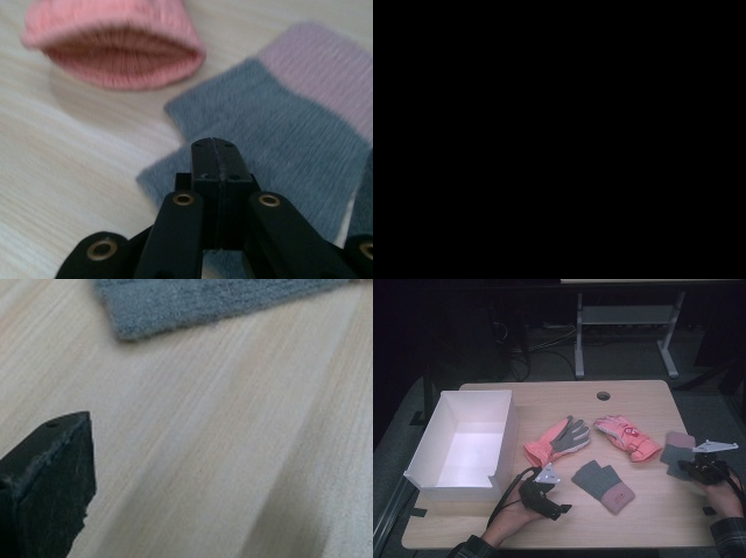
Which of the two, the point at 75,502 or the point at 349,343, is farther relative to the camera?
the point at 349,343

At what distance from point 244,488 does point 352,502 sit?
3.6cm

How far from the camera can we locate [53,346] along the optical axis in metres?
0.145

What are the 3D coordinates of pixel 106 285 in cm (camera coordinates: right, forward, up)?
(-3.1, 14.9, 5.2)

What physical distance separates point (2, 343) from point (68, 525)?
0.304 feet

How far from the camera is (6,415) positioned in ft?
0.439

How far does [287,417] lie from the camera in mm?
136

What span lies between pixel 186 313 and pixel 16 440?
0.075 m

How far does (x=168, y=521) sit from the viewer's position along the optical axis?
121mm

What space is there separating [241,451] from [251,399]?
0.020m

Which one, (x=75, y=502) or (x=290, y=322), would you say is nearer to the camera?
(x=75, y=502)

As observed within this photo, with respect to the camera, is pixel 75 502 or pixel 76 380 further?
pixel 76 380

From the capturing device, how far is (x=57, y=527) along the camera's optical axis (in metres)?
0.076

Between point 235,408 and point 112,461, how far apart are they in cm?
4.6

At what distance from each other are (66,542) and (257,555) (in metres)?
0.062

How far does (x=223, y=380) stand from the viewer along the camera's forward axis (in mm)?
141

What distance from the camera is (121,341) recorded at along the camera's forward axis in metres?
0.147

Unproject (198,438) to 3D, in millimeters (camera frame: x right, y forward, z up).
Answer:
(4, 132, -7)

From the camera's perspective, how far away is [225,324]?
151 mm

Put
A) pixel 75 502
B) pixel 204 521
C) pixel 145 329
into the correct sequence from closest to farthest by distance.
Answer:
pixel 75 502
pixel 204 521
pixel 145 329

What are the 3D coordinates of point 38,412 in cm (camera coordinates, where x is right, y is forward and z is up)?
(-5.1, 13.5, 0.2)

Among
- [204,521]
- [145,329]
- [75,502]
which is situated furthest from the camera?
[145,329]

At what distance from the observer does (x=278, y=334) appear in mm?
150
